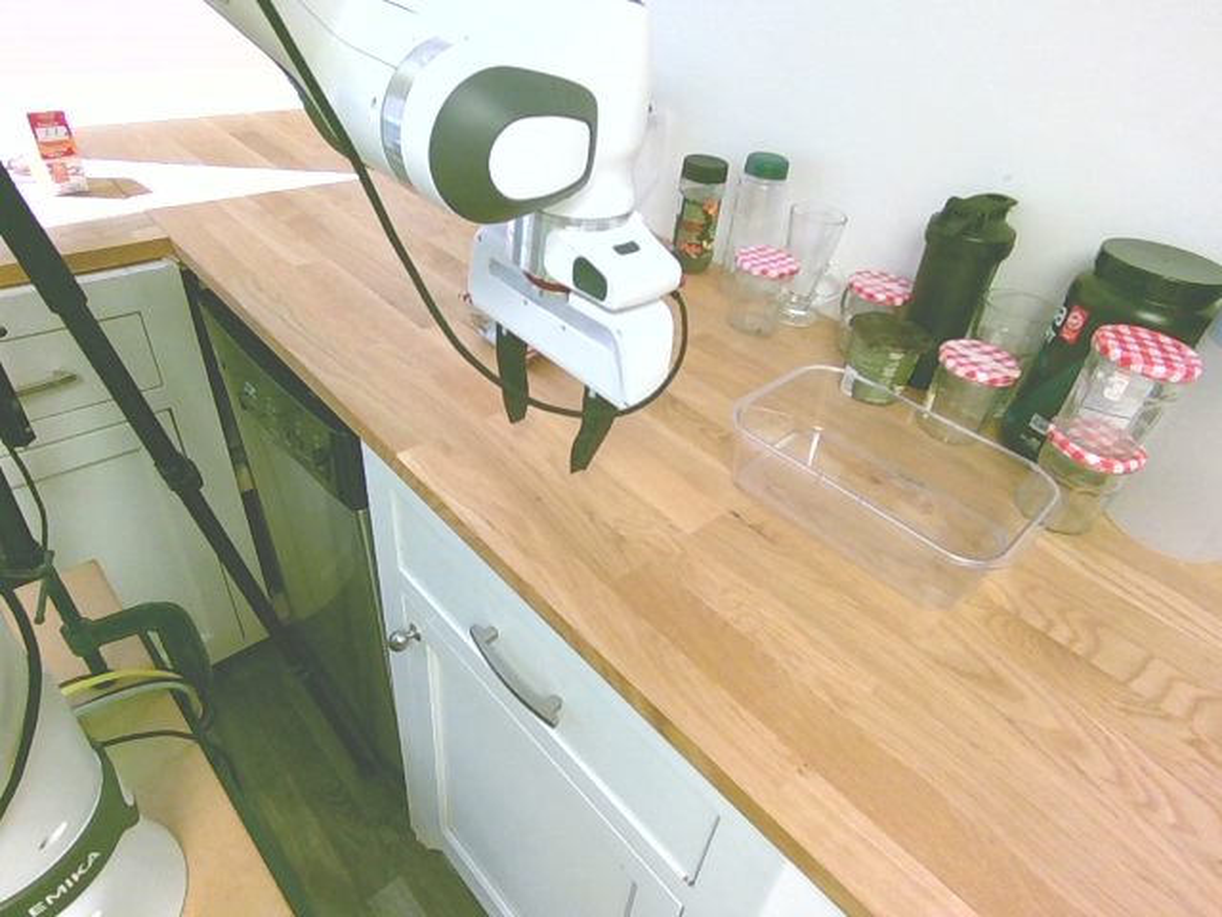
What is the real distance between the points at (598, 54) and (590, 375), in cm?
21.3
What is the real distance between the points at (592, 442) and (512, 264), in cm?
15.4
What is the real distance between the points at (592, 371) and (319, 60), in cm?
25.8
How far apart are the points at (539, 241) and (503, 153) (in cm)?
10.9
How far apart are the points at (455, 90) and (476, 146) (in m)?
0.03
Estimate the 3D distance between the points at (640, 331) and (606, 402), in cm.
8.8
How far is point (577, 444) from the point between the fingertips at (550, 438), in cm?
5.3
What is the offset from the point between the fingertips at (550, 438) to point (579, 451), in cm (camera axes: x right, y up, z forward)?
2.7, -1.2, -4.4
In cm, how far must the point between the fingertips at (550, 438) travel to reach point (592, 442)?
6.0
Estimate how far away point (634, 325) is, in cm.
50.5
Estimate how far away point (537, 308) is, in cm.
57.6
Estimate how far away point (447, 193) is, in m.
0.41
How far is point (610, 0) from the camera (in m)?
0.42
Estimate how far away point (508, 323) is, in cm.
61.1
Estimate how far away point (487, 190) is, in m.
0.41
